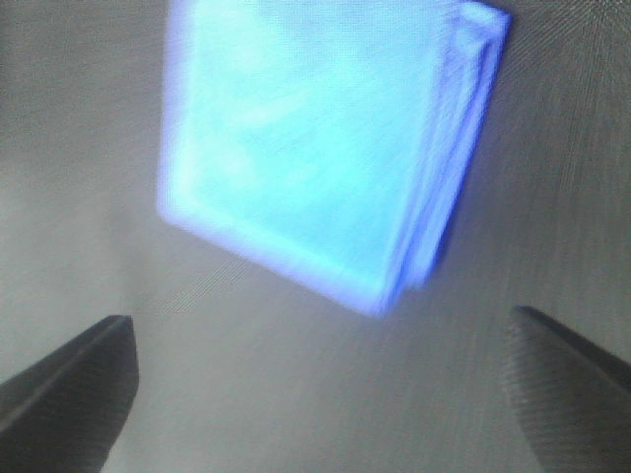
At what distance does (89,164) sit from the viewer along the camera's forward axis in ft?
1.107

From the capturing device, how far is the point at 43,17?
32.9cm

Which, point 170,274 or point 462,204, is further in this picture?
point 170,274

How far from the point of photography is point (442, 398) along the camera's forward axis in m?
0.243

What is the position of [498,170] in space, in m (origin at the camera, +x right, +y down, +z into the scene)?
(0.077, -0.021, 0.210)

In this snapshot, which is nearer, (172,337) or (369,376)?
(369,376)

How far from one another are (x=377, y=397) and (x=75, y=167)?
0.829ft

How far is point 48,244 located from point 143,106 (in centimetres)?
15.6

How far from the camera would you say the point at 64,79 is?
33.2 centimetres

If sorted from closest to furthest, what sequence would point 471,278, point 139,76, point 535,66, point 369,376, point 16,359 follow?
point 535,66 → point 471,278 → point 369,376 → point 139,76 → point 16,359

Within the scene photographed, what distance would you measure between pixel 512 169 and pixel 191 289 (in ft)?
0.671

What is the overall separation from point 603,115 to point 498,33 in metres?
0.052

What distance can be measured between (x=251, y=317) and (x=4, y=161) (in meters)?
0.247

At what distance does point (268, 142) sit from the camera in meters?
0.254

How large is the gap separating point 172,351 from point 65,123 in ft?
0.564

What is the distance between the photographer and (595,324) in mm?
203

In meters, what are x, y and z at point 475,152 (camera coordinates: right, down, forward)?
(0.069, -0.029, 0.213)

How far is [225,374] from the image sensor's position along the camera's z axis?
31.5cm

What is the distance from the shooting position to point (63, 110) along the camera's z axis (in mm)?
339

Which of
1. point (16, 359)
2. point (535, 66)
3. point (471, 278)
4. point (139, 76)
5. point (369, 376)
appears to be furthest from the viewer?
point (16, 359)

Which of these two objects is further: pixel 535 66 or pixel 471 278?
pixel 471 278

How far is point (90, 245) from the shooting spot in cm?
35.6

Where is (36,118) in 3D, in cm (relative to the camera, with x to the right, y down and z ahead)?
(-19.9, -7.2, 35.5)
